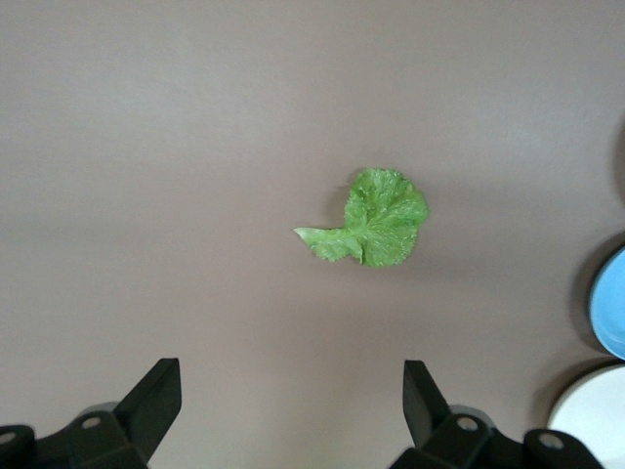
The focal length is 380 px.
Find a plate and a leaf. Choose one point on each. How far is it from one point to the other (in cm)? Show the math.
Plate: pixel (608, 290), depth ≈ 51.7 cm
Leaf: pixel (387, 210), depth ≈ 48.7 cm
Gap across the image ≈ 33.1 cm
Depth gap = 51.7 - 48.7 = 3.0 cm
Straight-line distance = √(gap across the image² + depth gap²) = √(33.1² + 3.0²) = 33.2 cm
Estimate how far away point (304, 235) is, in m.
0.50
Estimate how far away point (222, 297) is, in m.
0.53
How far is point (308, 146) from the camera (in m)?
0.48
